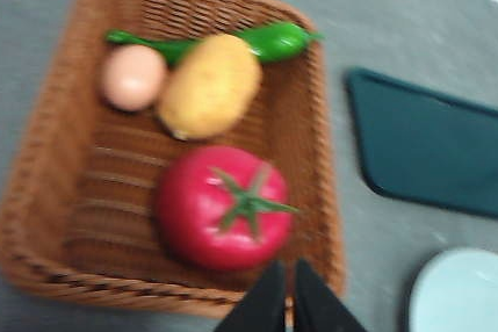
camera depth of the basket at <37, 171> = 284mm
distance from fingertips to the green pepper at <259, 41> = 340mm
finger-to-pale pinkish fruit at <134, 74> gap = 283mm
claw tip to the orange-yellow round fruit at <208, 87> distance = 258mm
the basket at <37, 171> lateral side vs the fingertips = left
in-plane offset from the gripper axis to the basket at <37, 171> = left by 136mm, down by 39mm
